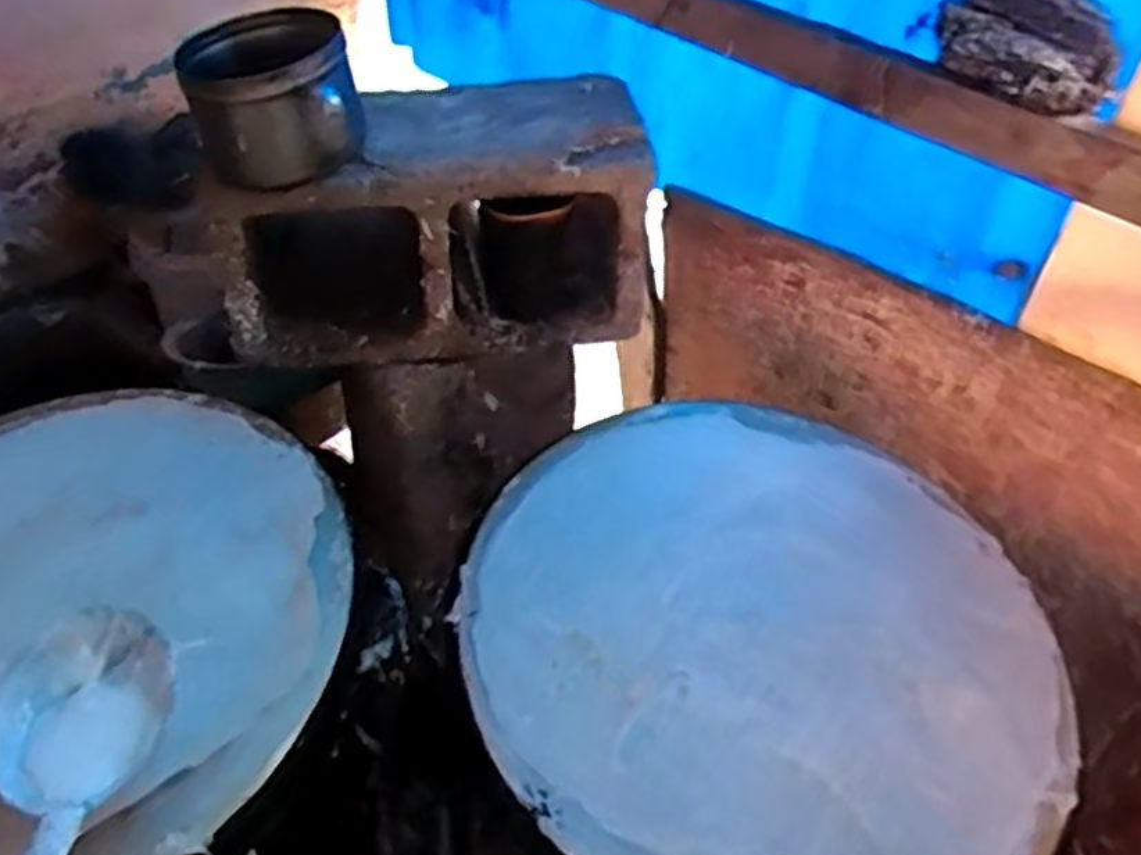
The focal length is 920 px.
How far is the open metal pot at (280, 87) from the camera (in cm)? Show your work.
Edges: (252, 13), (295, 187)
Physical size: about 14.5 cm
Size in the image = sqrt((295 - 252)^2 + (187 - 13)^2) = 179 px
Depth = focal length * physical size / size in the image = 920 * 14.5 / 179 = 74.5 cm
